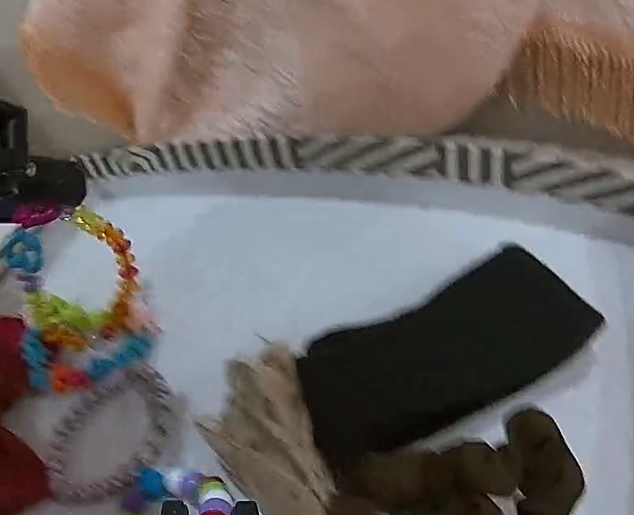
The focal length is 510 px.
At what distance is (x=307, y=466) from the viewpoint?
0.13 metres

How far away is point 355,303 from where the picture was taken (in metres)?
0.21

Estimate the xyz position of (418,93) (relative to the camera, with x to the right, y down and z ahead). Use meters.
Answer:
(0.057, -0.090, 0.263)

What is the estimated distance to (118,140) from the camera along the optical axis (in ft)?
1.32

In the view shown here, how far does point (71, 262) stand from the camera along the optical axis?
0.889 feet

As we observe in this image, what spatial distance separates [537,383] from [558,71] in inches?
6.44

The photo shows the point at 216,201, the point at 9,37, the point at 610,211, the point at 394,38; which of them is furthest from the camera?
the point at 9,37

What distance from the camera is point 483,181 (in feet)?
0.73

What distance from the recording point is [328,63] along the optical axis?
0.27 metres

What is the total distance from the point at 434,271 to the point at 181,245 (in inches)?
5.03

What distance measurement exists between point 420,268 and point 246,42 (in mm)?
175

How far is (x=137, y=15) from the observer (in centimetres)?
27.6

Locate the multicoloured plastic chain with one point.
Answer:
(78, 316)

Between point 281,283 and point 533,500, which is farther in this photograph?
point 281,283

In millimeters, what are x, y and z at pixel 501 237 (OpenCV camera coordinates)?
(84, -13, 222)

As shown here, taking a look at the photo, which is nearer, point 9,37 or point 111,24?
point 111,24

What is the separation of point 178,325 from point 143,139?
18.6 centimetres

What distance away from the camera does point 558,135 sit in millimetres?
262
